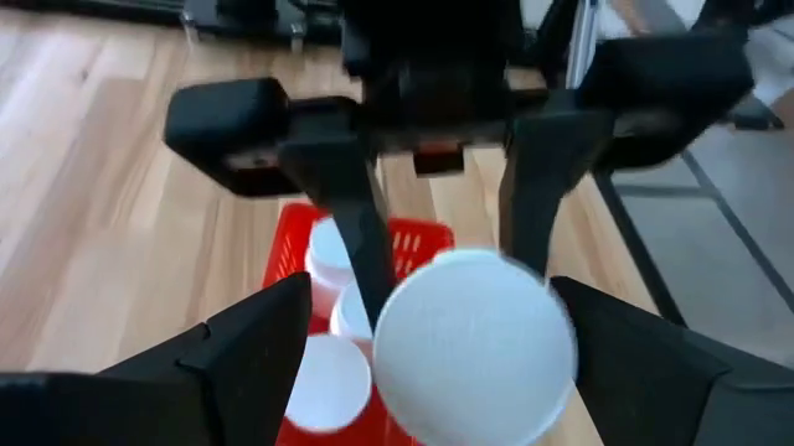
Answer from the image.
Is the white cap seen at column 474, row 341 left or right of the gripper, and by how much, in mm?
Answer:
Right: 6 mm
